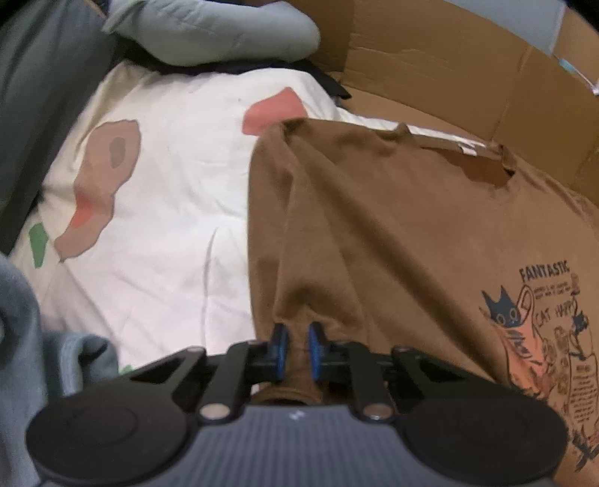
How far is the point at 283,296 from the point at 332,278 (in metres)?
0.028

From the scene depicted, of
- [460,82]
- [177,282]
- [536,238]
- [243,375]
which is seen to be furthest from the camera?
[460,82]

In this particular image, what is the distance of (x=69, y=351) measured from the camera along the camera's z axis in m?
0.111

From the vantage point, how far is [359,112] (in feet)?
1.235

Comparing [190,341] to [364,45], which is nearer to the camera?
[190,341]

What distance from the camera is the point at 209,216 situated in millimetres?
199

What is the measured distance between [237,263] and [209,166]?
86 millimetres

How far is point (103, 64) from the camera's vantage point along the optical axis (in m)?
0.186

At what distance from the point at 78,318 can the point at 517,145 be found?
65.4 cm

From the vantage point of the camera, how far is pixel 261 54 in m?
0.244

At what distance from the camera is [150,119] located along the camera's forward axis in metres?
0.207

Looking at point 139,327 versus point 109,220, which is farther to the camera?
point 109,220

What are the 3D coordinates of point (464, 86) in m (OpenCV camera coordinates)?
(0.276, -0.297, 0.333)

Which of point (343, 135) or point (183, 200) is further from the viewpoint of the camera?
point (343, 135)

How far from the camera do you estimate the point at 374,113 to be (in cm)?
37.9

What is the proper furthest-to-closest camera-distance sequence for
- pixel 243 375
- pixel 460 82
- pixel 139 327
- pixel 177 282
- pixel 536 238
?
pixel 460 82, pixel 536 238, pixel 177 282, pixel 139 327, pixel 243 375

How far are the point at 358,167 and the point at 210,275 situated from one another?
0.161 meters

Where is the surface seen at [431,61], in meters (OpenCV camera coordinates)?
(0.217, -0.331, 0.327)

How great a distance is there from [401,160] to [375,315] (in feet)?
0.589

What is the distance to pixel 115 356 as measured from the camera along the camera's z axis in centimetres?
13.9

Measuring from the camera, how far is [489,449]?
0.037 metres

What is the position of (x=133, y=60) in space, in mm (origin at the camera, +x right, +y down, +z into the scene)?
(-208, -252, 227)

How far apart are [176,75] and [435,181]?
31.5 centimetres
